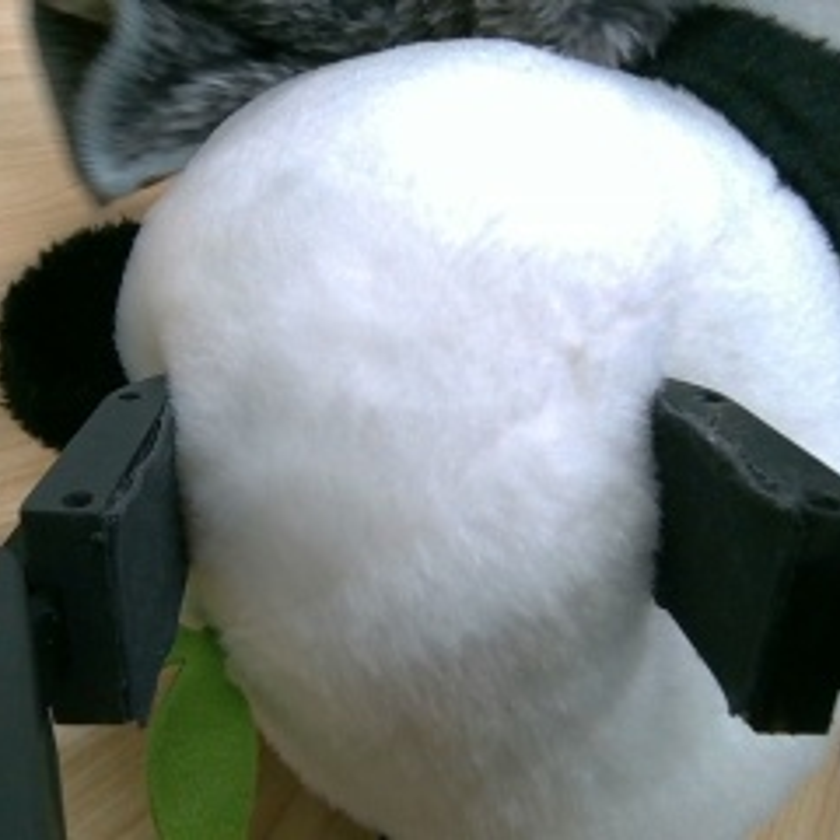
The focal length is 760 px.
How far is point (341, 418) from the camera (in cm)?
9.0
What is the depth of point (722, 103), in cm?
12.9
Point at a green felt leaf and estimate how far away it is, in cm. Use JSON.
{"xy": [201, 736], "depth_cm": 9.7}
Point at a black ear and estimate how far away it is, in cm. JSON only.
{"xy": [57, 365], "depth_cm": 17.4}
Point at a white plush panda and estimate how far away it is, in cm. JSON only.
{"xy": [488, 232], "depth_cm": 9.2}
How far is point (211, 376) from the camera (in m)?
0.10
